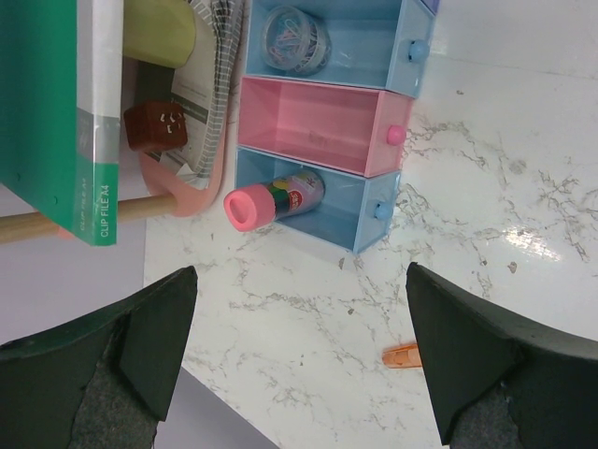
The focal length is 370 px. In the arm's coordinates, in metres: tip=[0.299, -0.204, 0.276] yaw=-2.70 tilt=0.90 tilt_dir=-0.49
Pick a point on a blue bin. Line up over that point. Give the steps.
Blue bin: at (380, 37)
Spot straight below the gripper: (463, 201)
Offset right in the image ≈ -0.088 m
Offset up in the image ≈ 0.161 m
Image right, in the arm's axes = (cos(yaw), sin(yaw)) = (cos(-2.70), sin(-2.70)) = (-0.904, -0.427)
Image up, in the arm's axes = (-sin(yaw), cos(yaw)) = (0.427, -0.904)
Move = offset right × image right + offset up × image up = -0.088 × (-0.904, -0.427) + 0.161 × (0.427, -0.904) = (0.148, -0.108) m
Target = tip + move = (0.299, -0.204) + (0.148, -0.108) = (0.447, -0.312) m
Length of the move = √(0.148² + (-0.108)²) = 0.183 m
Lined up already (within 0.02 m)? 0.183 ≥ 0.02, so no
